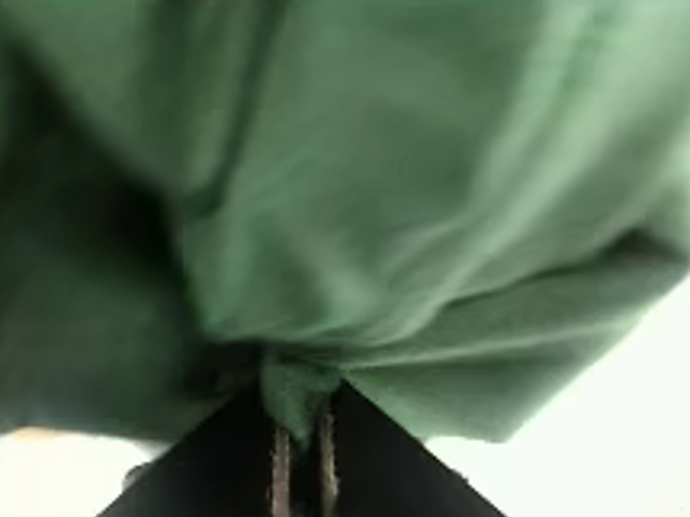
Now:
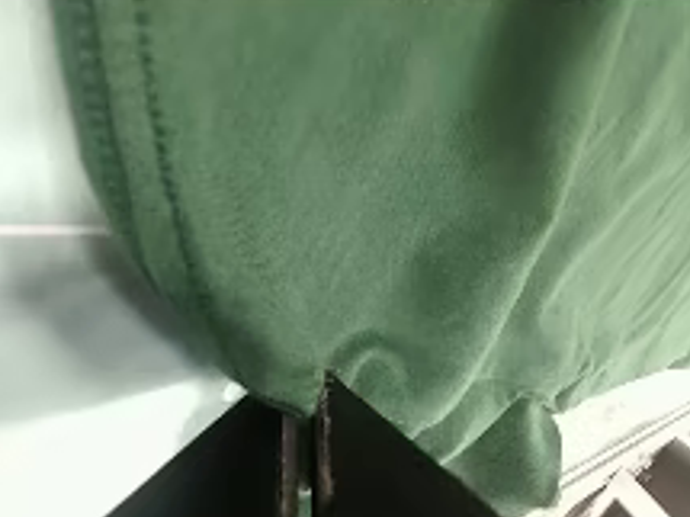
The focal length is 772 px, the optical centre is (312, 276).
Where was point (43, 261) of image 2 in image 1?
out of view
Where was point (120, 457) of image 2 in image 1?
out of view
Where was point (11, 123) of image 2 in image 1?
out of view
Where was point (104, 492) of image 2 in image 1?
out of view
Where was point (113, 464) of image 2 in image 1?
out of view
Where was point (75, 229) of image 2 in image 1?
out of view
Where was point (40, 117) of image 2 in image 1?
out of view
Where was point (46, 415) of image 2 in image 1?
out of view
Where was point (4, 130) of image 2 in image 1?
out of view
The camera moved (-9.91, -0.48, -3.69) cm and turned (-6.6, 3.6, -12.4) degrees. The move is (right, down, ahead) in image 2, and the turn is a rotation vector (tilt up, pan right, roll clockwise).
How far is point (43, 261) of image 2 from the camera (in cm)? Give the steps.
Match in image 1: out of view, so can't triangulate
Depth by eye ≈ 10.8 cm
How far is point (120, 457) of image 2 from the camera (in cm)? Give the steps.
Match in image 1: out of view, so can't triangulate
Depth by eye ≈ 14.7 cm
